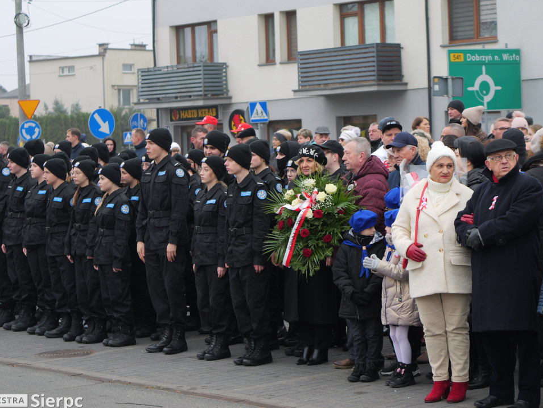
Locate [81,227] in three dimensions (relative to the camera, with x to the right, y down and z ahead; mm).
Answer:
(-2416, 300, 10568)

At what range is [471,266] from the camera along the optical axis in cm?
688

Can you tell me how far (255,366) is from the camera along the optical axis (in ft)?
29.3

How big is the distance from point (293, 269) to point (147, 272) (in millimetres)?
2137

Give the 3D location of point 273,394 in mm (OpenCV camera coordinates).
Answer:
(18, 1726, 7559)

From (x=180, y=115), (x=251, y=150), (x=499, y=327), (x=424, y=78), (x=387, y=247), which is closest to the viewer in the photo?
(x=499, y=327)

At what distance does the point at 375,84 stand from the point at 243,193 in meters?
15.8

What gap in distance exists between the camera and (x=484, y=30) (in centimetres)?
2252

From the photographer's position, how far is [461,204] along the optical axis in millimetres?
7111

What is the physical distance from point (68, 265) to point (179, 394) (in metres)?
3.81

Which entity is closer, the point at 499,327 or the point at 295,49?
the point at 499,327

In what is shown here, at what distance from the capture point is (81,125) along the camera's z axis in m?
74.2

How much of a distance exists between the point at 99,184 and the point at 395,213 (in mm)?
4305

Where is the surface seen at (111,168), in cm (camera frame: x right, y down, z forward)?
(-200, -44, 1038)

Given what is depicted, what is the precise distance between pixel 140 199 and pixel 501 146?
479 cm

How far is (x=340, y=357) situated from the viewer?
29.9ft

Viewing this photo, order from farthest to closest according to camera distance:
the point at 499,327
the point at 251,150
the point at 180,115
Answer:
1. the point at 180,115
2. the point at 251,150
3. the point at 499,327

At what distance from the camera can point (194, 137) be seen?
13198 millimetres

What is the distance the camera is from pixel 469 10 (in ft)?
74.3

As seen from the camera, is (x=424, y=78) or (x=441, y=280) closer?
(x=441, y=280)

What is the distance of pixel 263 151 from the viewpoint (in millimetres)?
9504

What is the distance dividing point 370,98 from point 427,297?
1864cm
